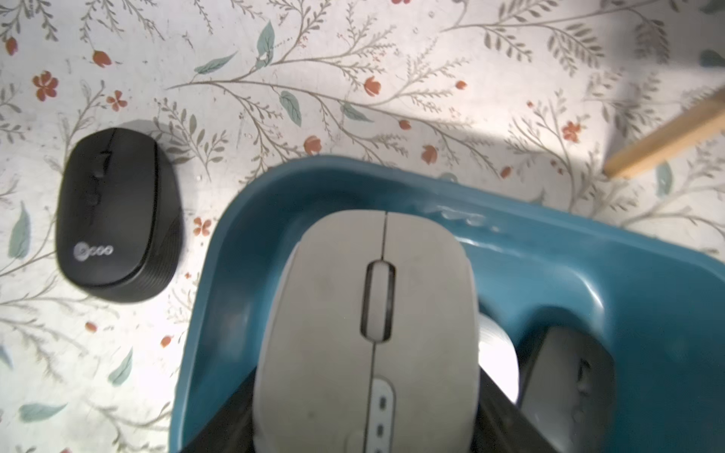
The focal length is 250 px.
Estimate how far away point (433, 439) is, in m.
0.063
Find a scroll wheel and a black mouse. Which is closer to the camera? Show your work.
Scroll wheel: at (376, 323), depth ≈ 6.7 cm
Black mouse: at (119, 205), depth ≈ 14.0 cm
Depths: 6.7 < 14.0
Closer: scroll wheel
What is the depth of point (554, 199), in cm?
17.1
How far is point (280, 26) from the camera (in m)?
0.165
